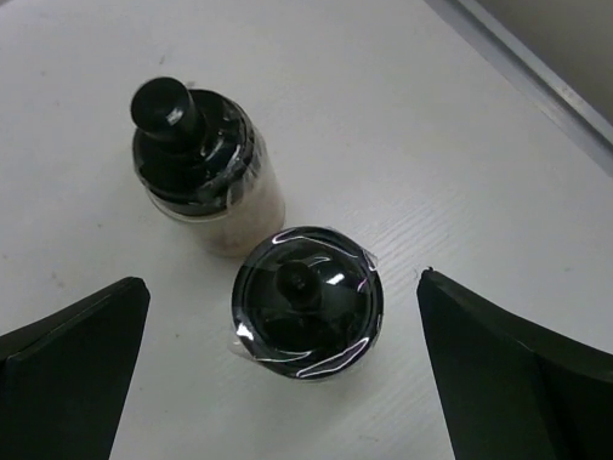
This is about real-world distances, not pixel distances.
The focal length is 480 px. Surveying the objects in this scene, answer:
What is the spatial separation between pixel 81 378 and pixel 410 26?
33.7cm

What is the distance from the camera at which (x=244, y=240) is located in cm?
28.4

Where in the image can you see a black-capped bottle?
(307, 306)

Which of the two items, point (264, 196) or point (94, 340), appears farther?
point (264, 196)

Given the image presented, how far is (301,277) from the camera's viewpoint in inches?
6.17

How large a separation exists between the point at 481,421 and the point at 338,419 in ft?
0.633

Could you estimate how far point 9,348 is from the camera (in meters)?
0.088

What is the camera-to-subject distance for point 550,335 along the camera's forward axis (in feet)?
0.307

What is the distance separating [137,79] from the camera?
358 mm

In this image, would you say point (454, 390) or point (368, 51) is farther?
point (368, 51)

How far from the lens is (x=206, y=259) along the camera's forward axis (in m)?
0.313

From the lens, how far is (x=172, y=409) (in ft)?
0.939

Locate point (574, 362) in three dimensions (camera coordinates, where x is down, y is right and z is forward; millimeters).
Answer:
(21, 43, 77)

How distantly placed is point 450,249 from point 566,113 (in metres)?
0.130

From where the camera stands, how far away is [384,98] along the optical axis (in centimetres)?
33.8

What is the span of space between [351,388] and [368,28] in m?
0.257

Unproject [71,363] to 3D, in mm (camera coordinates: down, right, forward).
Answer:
(28, -50, 99)

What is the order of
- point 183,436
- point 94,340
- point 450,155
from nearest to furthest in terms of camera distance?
1. point 94,340
2. point 183,436
3. point 450,155
